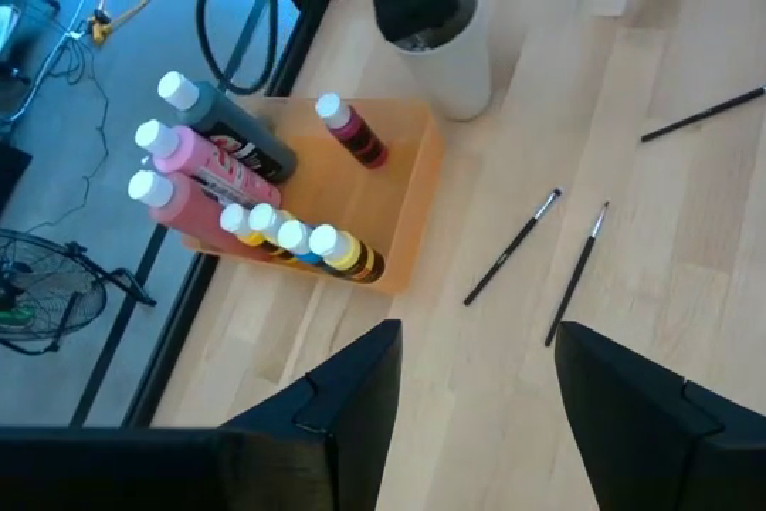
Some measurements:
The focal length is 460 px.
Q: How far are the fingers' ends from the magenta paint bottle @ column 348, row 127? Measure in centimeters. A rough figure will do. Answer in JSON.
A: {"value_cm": 38}
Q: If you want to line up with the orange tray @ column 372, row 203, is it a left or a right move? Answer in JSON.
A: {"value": "left"}
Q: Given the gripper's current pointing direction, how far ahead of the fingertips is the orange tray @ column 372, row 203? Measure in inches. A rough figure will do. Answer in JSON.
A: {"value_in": 16}
